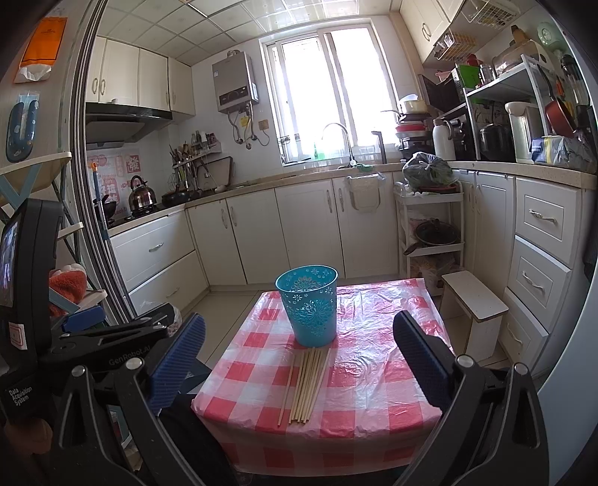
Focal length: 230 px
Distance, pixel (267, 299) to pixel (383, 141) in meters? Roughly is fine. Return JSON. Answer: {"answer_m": 1.5}
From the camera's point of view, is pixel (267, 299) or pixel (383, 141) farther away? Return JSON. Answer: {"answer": "pixel (383, 141)"}
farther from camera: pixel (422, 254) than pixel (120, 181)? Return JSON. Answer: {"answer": false}
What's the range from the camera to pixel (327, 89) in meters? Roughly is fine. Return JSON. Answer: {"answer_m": 1.6}
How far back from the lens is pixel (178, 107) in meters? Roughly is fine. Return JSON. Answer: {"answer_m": 1.6}
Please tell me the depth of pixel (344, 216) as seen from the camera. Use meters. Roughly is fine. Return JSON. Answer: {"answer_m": 1.4}
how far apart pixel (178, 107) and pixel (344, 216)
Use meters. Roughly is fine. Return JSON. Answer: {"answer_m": 1.8}
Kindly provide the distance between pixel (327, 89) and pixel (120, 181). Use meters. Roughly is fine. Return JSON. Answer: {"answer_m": 2.0}
